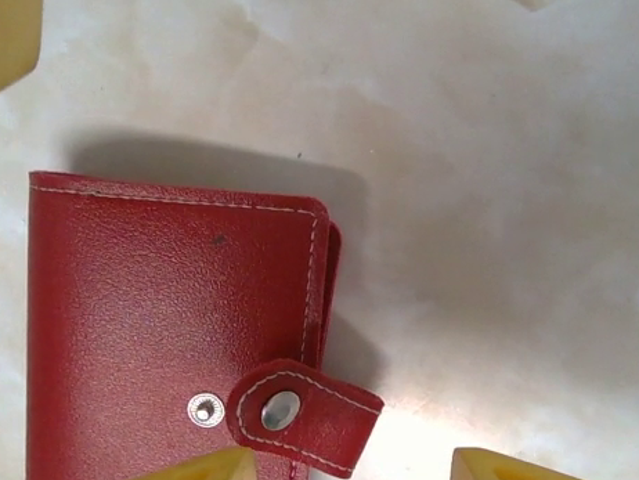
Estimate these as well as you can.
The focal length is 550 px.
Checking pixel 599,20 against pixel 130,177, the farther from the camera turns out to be pixel 130,177.
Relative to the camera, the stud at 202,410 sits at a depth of 5 inches.
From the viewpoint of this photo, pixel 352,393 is 5 inches away.
